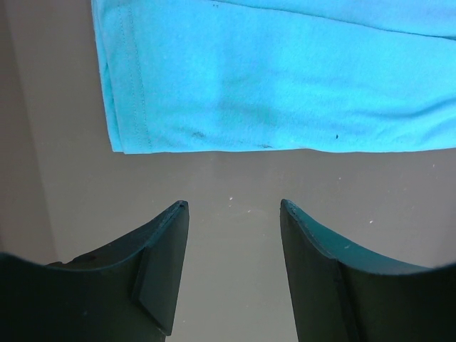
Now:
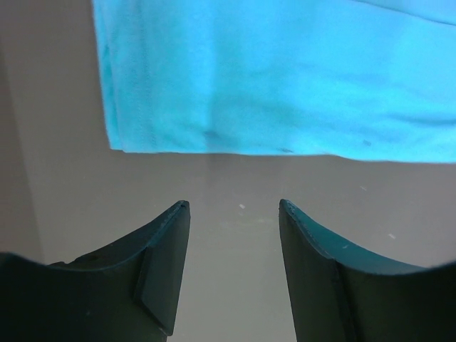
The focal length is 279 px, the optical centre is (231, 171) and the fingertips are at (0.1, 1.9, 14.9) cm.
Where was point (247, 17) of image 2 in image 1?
[224, 34]
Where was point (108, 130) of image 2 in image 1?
[110, 134]
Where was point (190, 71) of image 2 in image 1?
[178, 82]
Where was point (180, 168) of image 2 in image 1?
[174, 166]
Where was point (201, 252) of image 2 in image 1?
[198, 243]
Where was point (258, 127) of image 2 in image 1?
[240, 126]
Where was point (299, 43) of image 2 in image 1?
[272, 54]
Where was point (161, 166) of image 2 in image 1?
[157, 165]
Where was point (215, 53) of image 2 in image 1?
[199, 66]
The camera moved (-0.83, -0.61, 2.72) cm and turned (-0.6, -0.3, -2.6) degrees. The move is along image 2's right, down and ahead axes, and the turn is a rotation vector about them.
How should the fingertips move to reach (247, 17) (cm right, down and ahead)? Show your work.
Same point in image 1: (224, 34)
Lens distortion: small
With the camera's turn undone = (224, 34) rotated by (0.6, 0.3, 2.6) degrees = (232, 30)
Shift in x = 232 − 247 = -15 px
Pixels from centre = 232 − 231 = 1 px
Depth = (focal length × move right − pixels from centre × move ahead) ÷ shift = (279 × (-0.83) − 1 × 2.72) ÷ (-15) = (-231.57 − 2.72) ÷ (-15) = -234.29 ÷ (-15) = 15.6 cm
Right of the camera = (x − centre x) × depth ÷ focal length = (247 − 231) × 15.6 ÷ 279 = 0.9 cm
Down from the camera = (y − centre y) × depth ÷ focal length = (17 − 171) × 15.6 ÷ 279 = -8.6 cm
Offset = (right, down, depth) − fingertips = (0.9, -8.6, 15.6) − (0.1, 1.9, 14.9) = (0.8, -10.5, 0.7) cm
Between the fingers? no
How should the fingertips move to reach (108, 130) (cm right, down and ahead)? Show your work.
Same point in image 1: (110, 134)
Lens distortion: small
With the camera's turn undone = (110, 134) rotated by (0.6, 0.3, 2.6) degrees = (113, 126)
Shift in x = 113 − 108 = 5 px, too small to triangulate
Depth ≈ 16.8 cm
Right of the camera = (x − centre x) × depth ÷ focal length = (108 − 231) × 16.8 ÷ 279 = -7.4 cm
Down from the camera = (y − centre y) × depth ÷ focal length = (130 − 171) × 16.8 ÷ 279 = -2.5 cm
Offset = (right, down, depth) − fingertips = (-7.4, -2.5, 16.8) − (0.1, 1.9, 14.9) = (-7.5, -4.4, 1.9) cm
Between the fingers? no
